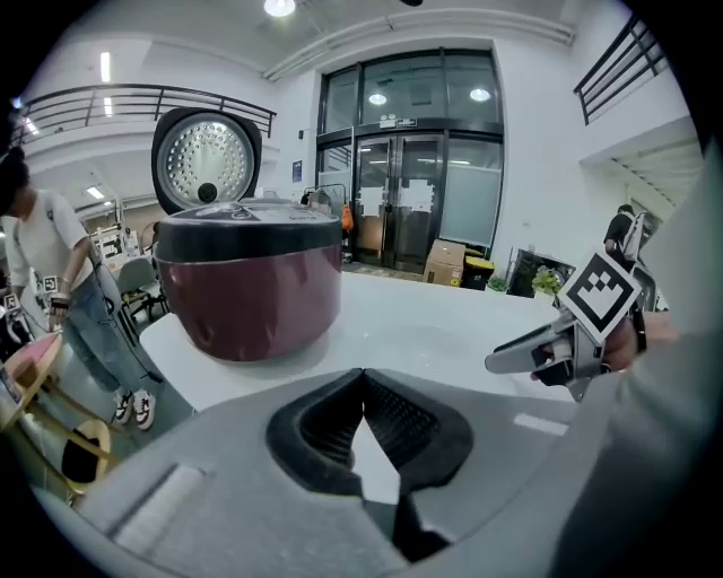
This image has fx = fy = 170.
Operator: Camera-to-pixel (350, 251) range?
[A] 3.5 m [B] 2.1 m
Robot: [A] 3.5 m
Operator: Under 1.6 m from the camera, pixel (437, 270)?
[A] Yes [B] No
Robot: [B] No
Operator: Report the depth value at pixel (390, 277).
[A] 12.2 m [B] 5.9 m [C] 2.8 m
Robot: [C] 2.8 m
